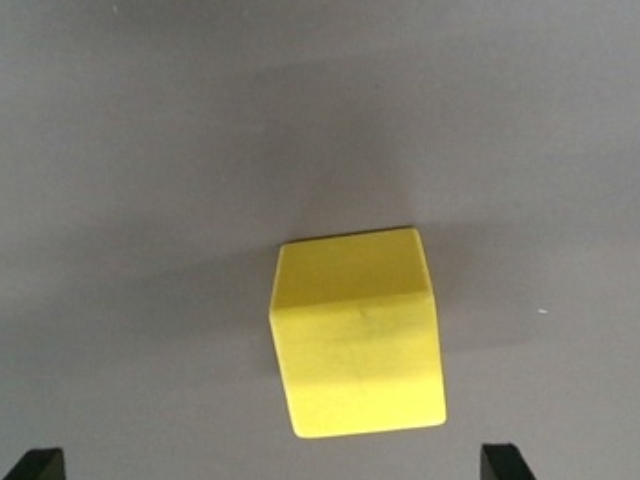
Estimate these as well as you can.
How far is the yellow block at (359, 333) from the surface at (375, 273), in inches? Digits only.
0.8
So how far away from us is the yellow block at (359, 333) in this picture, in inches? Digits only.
8.1
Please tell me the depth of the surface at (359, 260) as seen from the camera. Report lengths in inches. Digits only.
9.0
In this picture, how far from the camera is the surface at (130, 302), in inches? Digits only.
10.3
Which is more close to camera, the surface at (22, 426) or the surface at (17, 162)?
surface at (17, 162)
